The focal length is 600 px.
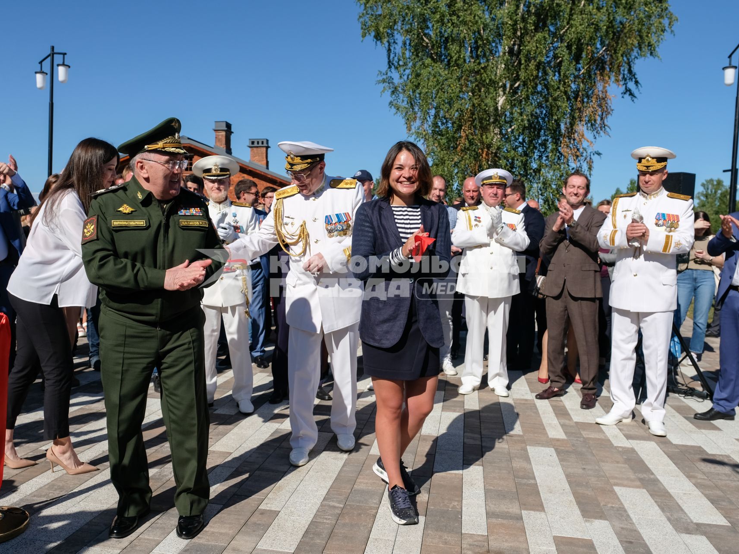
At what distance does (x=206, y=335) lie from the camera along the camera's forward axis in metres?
5.21

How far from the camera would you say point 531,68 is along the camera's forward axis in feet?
64.8

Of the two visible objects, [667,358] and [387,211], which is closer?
[387,211]

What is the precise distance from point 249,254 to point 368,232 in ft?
4.26

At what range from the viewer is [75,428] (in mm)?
4928

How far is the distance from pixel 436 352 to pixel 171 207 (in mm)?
1704

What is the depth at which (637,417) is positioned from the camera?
18.5 ft

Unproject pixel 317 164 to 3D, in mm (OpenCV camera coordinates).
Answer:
(-366, -797, 4280)

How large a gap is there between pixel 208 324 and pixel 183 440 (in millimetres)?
2136

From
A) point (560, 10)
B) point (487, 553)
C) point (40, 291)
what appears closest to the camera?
point (487, 553)

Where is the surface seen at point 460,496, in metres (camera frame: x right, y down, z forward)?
(0.57, 1.37, 3.79)

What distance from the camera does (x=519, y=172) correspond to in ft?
68.6

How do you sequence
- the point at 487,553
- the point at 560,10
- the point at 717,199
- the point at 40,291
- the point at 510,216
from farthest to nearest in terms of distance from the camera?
the point at 717,199 > the point at 560,10 > the point at 510,216 > the point at 40,291 > the point at 487,553

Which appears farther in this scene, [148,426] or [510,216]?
[510,216]

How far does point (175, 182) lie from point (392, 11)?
65.1 feet

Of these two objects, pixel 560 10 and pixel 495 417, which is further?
pixel 560 10

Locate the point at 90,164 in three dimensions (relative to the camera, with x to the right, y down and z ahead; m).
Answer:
(-1.79, -0.72, 3.84)

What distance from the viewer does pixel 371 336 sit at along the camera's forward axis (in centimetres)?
351

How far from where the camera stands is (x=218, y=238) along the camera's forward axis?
3394 mm

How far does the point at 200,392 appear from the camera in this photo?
3.28 meters

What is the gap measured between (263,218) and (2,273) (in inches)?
123

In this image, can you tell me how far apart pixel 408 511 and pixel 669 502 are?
5.54 feet

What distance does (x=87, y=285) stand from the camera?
12.9 ft
